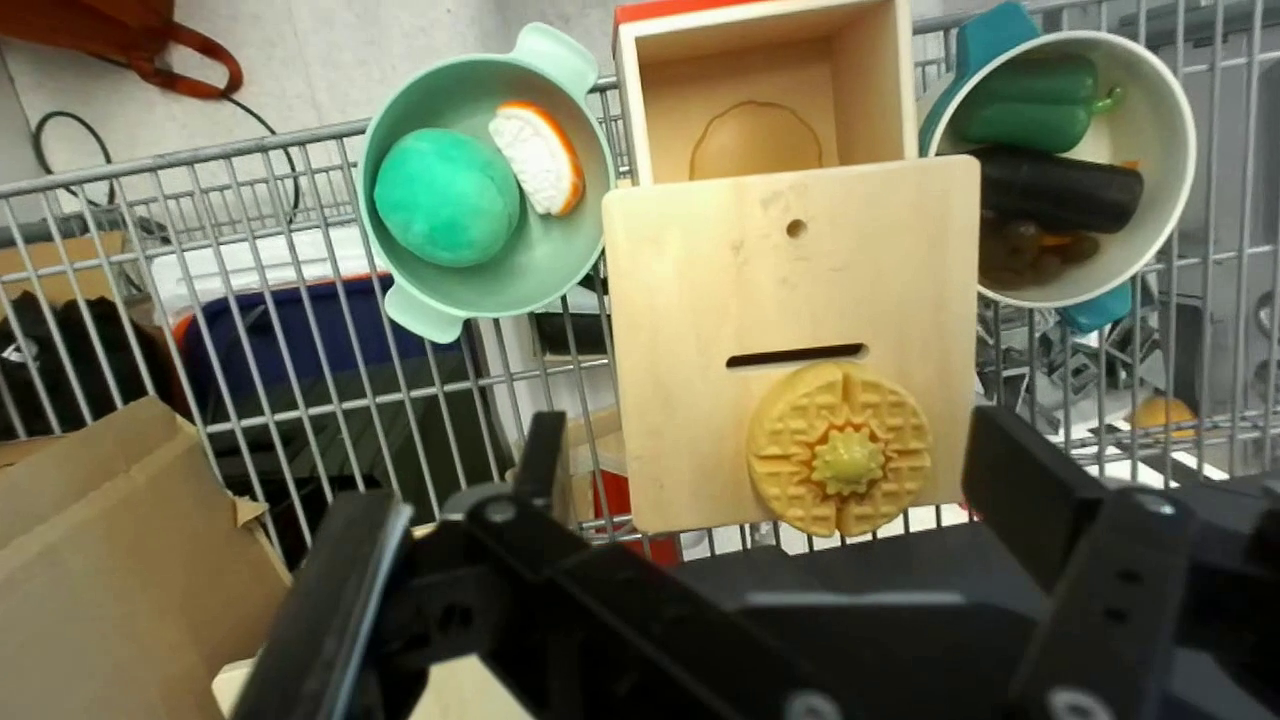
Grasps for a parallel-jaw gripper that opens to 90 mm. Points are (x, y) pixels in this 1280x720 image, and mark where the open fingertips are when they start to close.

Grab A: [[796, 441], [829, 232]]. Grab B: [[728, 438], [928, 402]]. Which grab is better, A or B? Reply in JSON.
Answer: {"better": "B", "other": "finger_hits_object"}

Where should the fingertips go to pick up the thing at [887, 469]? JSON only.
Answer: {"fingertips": [[745, 505], [923, 380]]}

